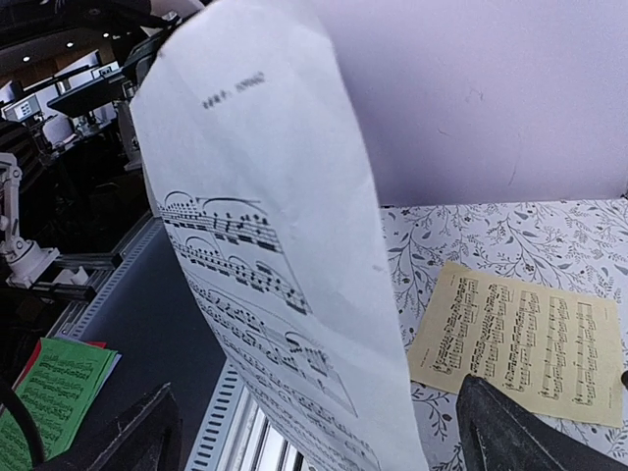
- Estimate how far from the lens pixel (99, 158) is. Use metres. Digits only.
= 2.967
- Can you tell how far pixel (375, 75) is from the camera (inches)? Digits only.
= 23.0
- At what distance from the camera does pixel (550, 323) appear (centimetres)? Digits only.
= 36.6
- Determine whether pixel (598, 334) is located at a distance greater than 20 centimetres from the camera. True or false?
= true
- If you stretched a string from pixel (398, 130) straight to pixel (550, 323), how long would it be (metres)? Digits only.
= 0.457
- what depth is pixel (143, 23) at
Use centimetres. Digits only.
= 15.5
